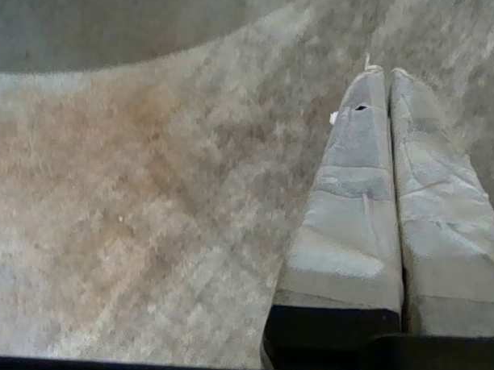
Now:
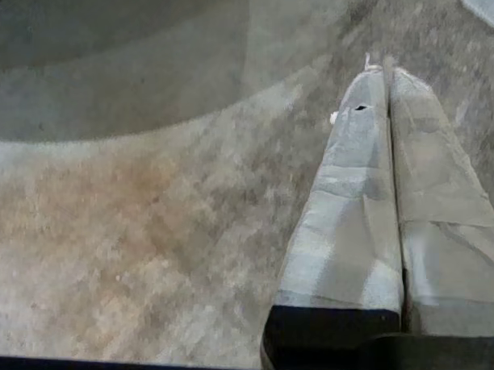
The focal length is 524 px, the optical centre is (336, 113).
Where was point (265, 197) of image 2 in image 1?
[273, 133]
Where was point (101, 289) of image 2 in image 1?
[104, 230]
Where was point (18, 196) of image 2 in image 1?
[11, 132]
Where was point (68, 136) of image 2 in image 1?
[58, 67]
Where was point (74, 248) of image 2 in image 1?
[73, 187]
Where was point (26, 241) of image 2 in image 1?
[23, 180]
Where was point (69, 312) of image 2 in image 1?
[73, 252]
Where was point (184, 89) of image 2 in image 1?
[182, 12]
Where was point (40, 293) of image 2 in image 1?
[42, 233]
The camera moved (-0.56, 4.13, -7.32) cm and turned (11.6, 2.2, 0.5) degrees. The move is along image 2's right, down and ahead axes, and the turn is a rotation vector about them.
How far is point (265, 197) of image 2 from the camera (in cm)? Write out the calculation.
In image 1: (273, 133)
Lens distortion: small
Without the rotation = (273, 133) rotated by (-11.6, -2.2, -0.5) degrees = (251, 243)
Parallax in y = 243 - 197 = 46 px
Pixels from centre = 243 - 113 = 130 px
Depth = (focal length * move down - pixels from centre * move ahead) / parallax = (524 * 4.13 - 130 * (-7.32)) / 46 = (2164.12 - (-951.6)) / 46 = 3115.72 / 46 = 67.7 cm
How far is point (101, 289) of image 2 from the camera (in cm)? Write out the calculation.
In image 1: (104, 230)
Lens distortion: small
Without the rotation = (104, 230) rotated by (-11.6, -2.2, -0.5) degrees = (63, 354)
Parallax in y = 354 - 289 = 65 px
Pixels from centre = 354 - 113 = 241 px
Depth = (focal length * move down - pixels from centre * move ahead) / parallax = (524 * 4.13 - 241 * (-7.32)) / 65 = (2164.12 - (-1764.12)) / 65 = 3928.24 / 65 = 60.4 cm
